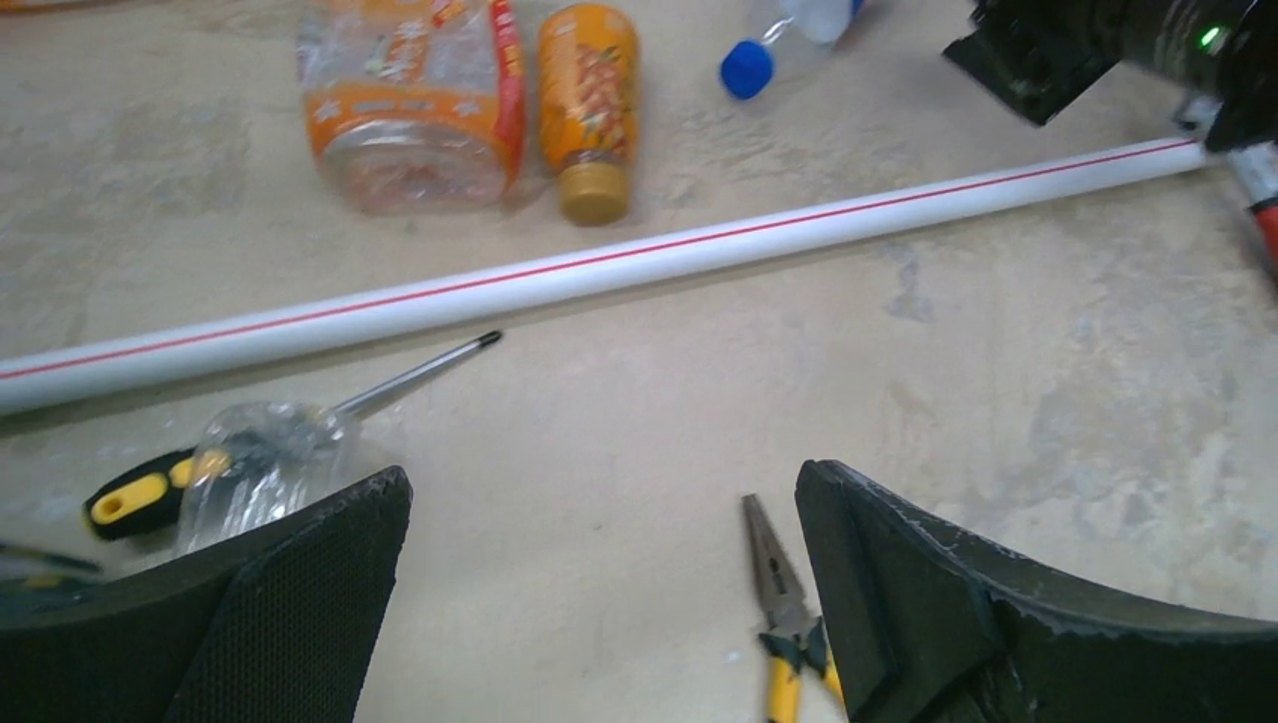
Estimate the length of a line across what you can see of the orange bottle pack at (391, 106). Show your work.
Real size: about 10.9 cm
Edges: (305, 106), (523, 106)
Apparent size = 523 - 305 = 218 px
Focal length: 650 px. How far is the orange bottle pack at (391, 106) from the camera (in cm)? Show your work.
Depth = focal length * real size / apparent size = 650 * 10.9 / 218 = 32.5 cm
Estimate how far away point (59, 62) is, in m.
0.383
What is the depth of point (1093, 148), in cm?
45.5
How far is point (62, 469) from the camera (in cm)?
30.8
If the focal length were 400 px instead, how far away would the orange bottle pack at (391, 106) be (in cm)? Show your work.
Depth = focal length * real size / apparent size = 400 * 10.9 / 218 = 20.0 cm
